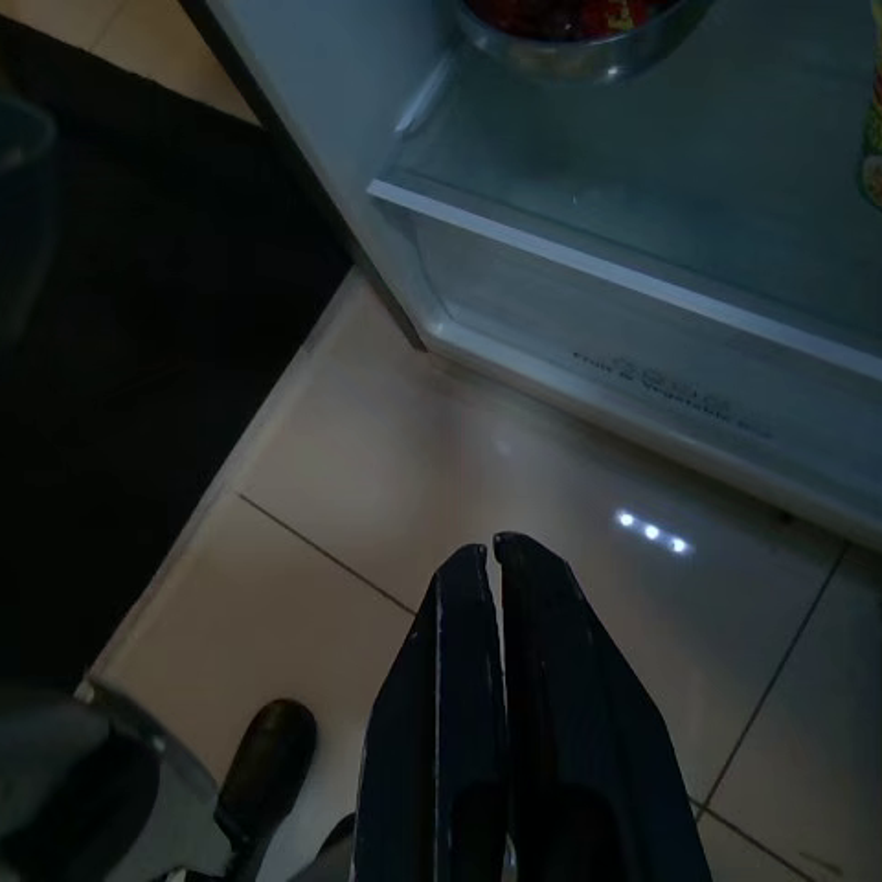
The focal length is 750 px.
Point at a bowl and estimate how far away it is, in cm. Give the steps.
Pixel: (618, 56)
Edge pixels: (469, 42), (682, 42)
Size in pixels = 682 - 469 = 213 px
Physical size ≈ 12.8 cm
Depth = focal length × physical size / size in pixels = 750 × 12.8 / 213 = 45.1 cm
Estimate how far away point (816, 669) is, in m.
0.617
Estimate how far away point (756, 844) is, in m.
0.591
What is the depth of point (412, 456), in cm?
76.8
